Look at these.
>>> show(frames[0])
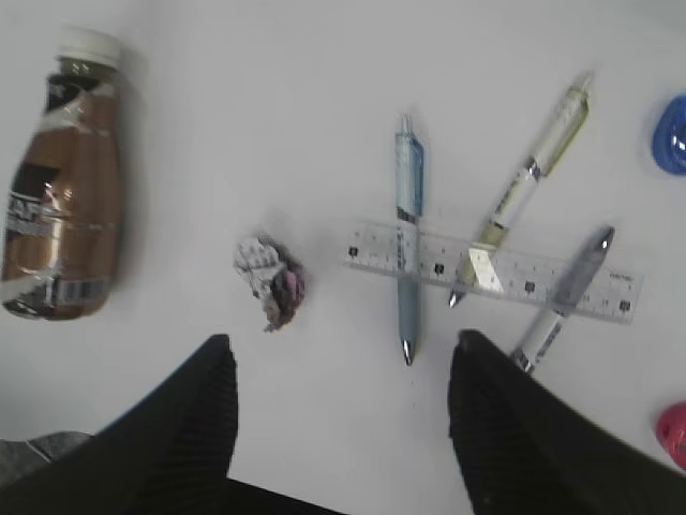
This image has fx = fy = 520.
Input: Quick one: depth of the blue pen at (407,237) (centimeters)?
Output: 30.2 cm.
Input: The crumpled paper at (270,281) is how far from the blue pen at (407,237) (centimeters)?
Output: 8.3 cm.
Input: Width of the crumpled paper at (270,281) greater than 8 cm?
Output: Nope.
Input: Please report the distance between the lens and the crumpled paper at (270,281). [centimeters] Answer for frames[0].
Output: 30.1 cm.
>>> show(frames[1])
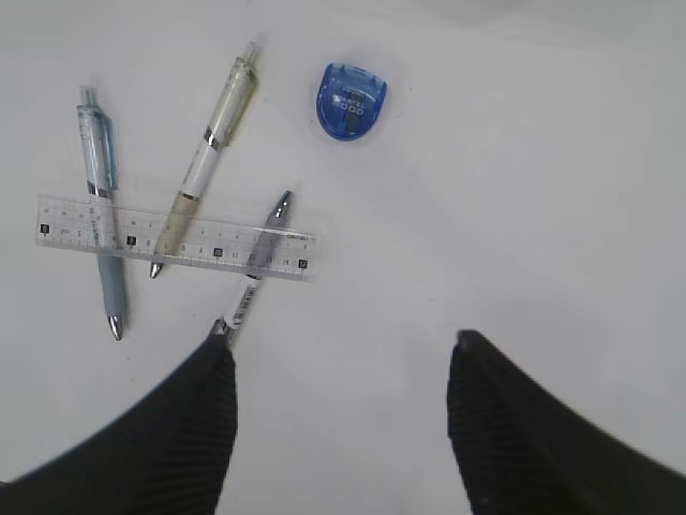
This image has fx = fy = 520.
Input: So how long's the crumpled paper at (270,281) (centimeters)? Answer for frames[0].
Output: 5.3 cm.
